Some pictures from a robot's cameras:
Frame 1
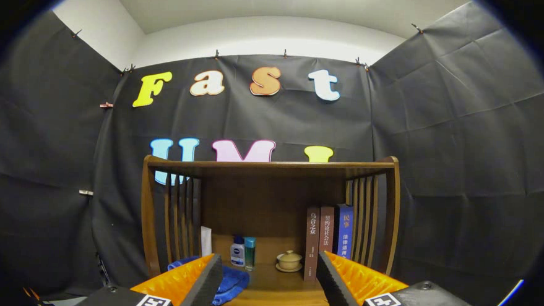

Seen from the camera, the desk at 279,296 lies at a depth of 15.5 inches.
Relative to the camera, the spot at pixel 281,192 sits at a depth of 28.0 inches.
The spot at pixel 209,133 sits 45.3 inches from the camera.
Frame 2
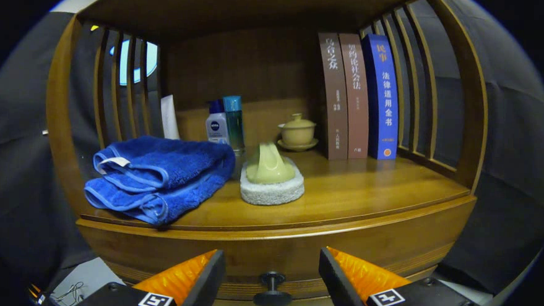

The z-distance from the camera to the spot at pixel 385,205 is 7.0 inches.
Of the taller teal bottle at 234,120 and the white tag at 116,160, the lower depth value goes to the white tag.
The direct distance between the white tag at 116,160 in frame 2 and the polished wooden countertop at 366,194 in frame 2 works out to 12.4 inches.
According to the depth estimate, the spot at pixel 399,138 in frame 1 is 38.8 inches from the camera.
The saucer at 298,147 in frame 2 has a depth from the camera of 16.2 inches.
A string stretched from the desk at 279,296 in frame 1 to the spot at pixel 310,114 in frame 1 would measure 42.7 inches.
